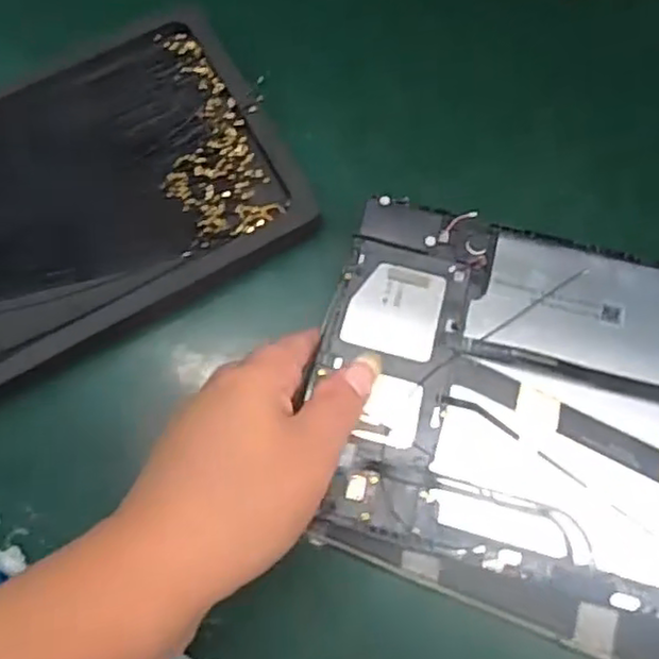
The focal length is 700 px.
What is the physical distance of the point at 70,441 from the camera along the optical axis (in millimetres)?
340

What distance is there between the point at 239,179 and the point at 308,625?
210mm

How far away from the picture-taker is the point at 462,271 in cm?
32.8

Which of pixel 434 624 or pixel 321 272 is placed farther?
pixel 321 272

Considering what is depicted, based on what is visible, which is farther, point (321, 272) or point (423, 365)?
point (321, 272)

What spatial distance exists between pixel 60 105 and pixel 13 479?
19.3 centimetres

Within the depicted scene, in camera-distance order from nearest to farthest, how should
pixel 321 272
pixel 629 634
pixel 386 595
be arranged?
1. pixel 629 634
2. pixel 386 595
3. pixel 321 272

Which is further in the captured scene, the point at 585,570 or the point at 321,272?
the point at 321,272

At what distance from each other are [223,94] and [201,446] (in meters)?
0.203

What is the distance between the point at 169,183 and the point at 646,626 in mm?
288

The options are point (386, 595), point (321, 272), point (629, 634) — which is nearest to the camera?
point (629, 634)

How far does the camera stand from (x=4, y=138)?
1.217 ft

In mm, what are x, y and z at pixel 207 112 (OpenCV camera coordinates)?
(-65, -117, 366)

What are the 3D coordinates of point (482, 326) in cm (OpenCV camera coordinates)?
(6.9, -0.3, 32.0)

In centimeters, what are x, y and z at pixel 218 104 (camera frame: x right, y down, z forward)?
(-5.9, -12.2, 36.6)

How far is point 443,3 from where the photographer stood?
408mm

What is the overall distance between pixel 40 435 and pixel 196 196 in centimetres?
13.4

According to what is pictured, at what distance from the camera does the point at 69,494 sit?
0.339 m

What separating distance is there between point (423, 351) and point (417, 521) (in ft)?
0.235

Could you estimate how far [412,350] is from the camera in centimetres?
32.3

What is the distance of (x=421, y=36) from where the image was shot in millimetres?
410

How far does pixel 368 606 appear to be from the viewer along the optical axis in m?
0.323

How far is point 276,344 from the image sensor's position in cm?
30.0
